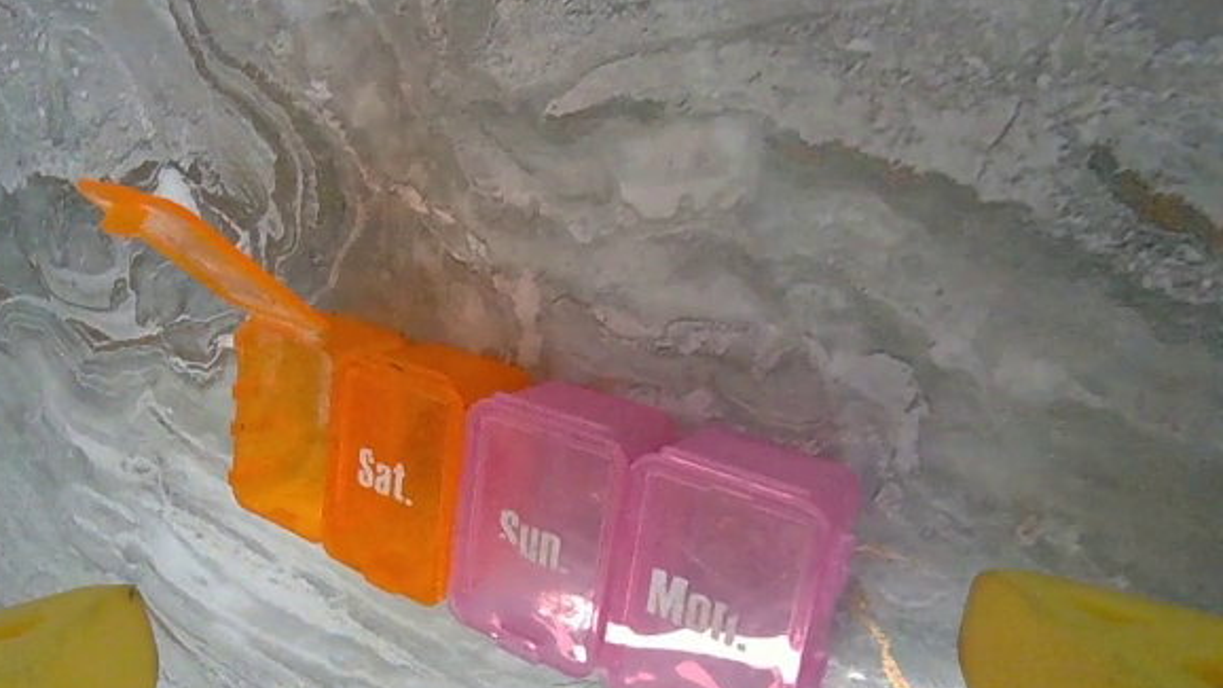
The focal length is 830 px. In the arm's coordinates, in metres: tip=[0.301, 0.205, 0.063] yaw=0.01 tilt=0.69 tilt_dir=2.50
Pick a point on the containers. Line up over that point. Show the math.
Containers: pixel (542, 528)
Going straight down, the gripper lands at: (659, 551)
Error right in the picture ≈ -0.019 m
Error up in the picture ≈ 0.000 m
Picture right, in the arm's axes = (cos(yaw), sin(yaw)) = (cos(0.01), sin(0.01)) = (1.000, 0.010)
Picture up, in the arm's axes = (-sin(yaw), cos(yaw)) = (-0.010, 1.000)
Move = error right × picture right + error up × picture up = -0.019 × (1.000, 0.010) + 0.000 × (-0.010, 1.000) = (-0.019, 0.000) m
New position = tip + move = (0.301, 0.205) + (-0.019, 0.000) = (0.282, 0.205) m
Length of the move = √((-0.019)² + 0.000²) = 0.019 m
Lined up already (within 0.02 m)? 0.019 < 0.02, so yes
